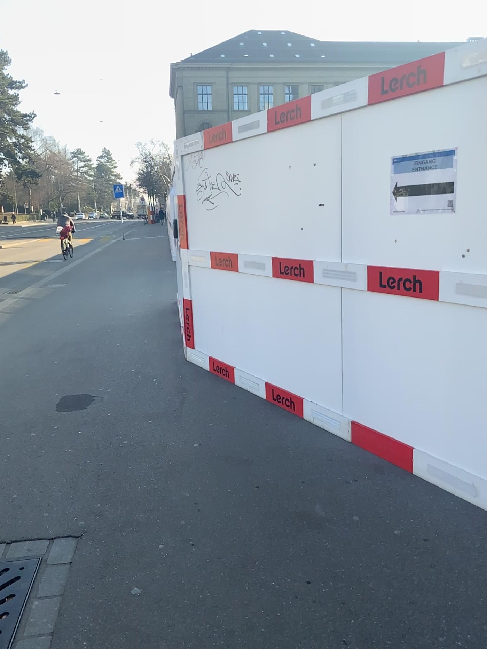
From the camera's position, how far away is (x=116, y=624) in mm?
2046

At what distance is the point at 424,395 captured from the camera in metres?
2.96

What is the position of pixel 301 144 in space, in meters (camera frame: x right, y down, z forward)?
(0.37, -1.16, 3.55)

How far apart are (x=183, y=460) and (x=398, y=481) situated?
124 centimetres

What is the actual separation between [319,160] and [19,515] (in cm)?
263

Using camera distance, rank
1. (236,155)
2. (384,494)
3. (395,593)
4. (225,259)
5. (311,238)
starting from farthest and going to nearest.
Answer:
1. (225,259)
2. (236,155)
3. (311,238)
4. (384,494)
5. (395,593)

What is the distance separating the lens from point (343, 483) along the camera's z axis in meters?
2.96

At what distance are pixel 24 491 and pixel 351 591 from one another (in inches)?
73.4

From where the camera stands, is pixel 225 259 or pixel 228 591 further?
pixel 225 259

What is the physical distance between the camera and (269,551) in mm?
2419

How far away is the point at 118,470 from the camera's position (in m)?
3.23

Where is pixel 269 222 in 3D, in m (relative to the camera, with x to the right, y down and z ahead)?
(0.19, -0.74, 4.00)

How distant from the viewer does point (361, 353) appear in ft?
11.0

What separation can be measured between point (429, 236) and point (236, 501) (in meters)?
1.66

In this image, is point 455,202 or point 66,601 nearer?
point 66,601

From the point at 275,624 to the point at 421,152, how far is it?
2191 mm

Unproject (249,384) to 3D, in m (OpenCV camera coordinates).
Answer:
(0.05, 0.50, 4.62)

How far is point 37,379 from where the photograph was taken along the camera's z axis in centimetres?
493

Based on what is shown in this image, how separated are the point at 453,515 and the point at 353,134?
207 centimetres

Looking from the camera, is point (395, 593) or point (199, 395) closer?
point (395, 593)

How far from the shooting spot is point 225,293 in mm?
4809

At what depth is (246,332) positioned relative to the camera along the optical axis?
457 centimetres

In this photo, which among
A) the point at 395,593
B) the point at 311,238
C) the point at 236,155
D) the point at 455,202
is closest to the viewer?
the point at 395,593
